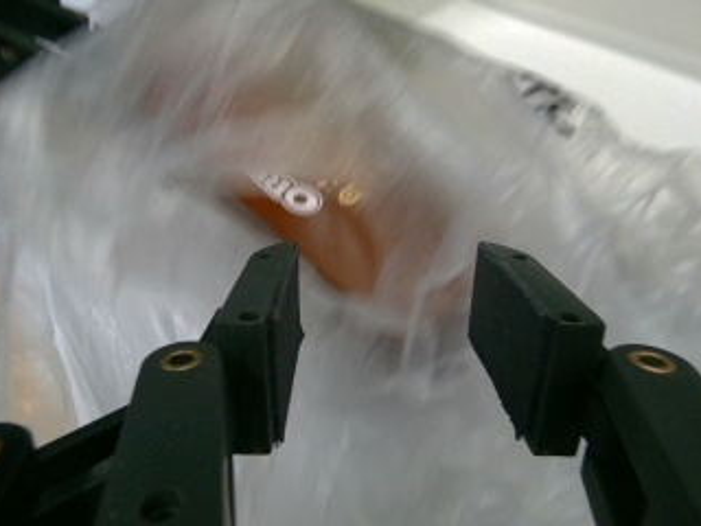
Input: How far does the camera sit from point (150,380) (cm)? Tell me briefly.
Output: Point (150,380) appears at a camera distance of 6.6 cm.
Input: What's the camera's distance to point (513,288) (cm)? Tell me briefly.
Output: Along the camera's viewing axis, point (513,288) is 8.6 cm out.
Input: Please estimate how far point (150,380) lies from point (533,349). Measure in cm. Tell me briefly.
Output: The direct distance between point (150,380) and point (533,349) works out to 5.9 cm.
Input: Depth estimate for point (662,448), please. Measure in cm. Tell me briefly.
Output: Point (662,448) appears at a camera distance of 5.4 cm.
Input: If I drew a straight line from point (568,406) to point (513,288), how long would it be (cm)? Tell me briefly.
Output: Measured in 3D, the distance from point (568,406) to point (513,288) is 2.2 cm.
